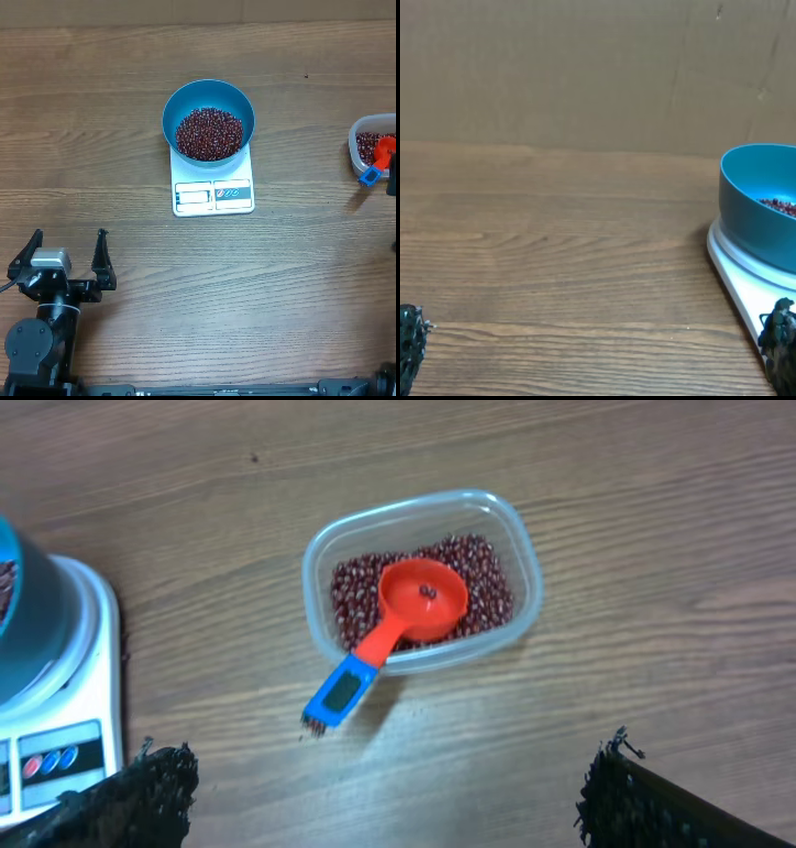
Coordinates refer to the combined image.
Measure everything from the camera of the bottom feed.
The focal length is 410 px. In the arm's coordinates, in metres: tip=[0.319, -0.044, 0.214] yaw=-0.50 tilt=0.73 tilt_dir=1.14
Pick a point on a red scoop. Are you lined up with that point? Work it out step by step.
Red scoop: at (420, 603)
Spot straight below the gripper: (412, 754)
Error right in the picture ≈ 0.008 m
Error up in the picture ≈ 0.113 m
Picture right, in the arm's axes = (cos(yaw), sin(yaw)) = (cos(-0.50), sin(-0.50)) = (0.878, -0.479)
Picture up, in the arm's axes = (-sin(yaw), cos(yaw)) = (0.479, 0.878)
Move = error right × picture right + error up × picture up = 0.008 × (0.878, -0.479) + 0.113 × (0.479, 0.878) = (0.061, 0.095) m
Goal = tip + move = (0.319, -0.044) + (0.061, 0.095) = (0.380, 0.051) m
Length of the move = √(0.061² + 0.095²) = 0.113 m
Lined up (within 0.02 m)? 0.113 ≥ 0.02, so no
